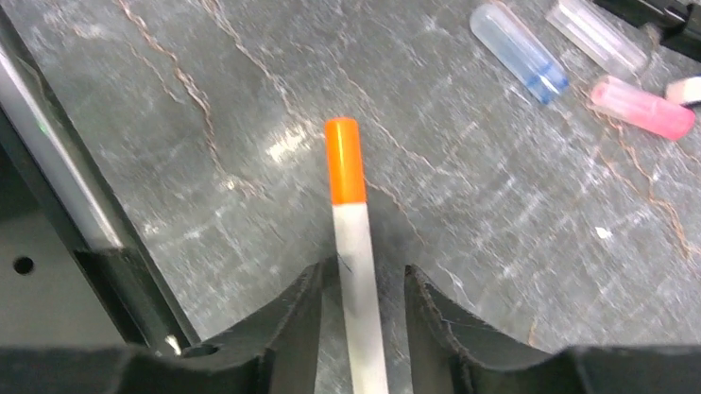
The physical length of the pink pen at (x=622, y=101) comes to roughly 0.040 meters.
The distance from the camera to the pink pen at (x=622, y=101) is 0.155 meters.
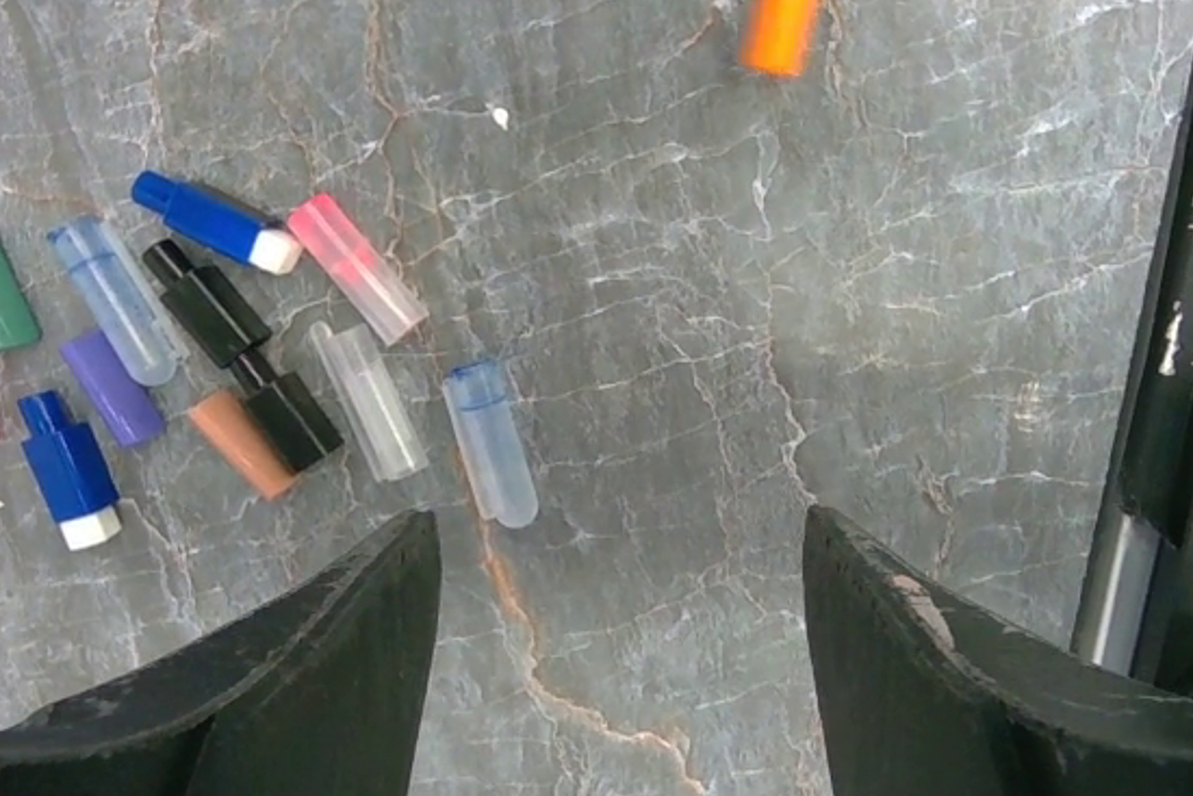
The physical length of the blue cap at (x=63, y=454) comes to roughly 0.033 meters.
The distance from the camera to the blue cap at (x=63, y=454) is 0.239 meters.
